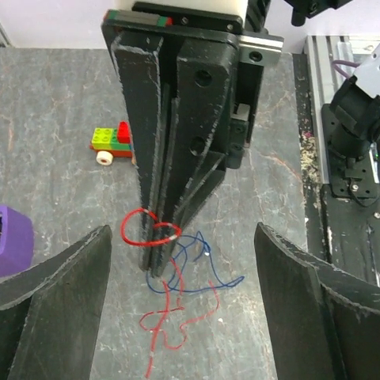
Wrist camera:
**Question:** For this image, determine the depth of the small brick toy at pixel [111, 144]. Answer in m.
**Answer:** 0.578 metres

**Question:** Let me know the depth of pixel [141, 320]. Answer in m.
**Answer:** 0.476 metres

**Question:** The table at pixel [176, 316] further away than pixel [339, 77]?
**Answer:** nope

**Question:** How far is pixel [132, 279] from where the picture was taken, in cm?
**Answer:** 50.6 centimetres

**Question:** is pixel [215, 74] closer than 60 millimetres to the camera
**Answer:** nope

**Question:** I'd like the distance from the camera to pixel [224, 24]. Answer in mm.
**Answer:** 142 millimetres

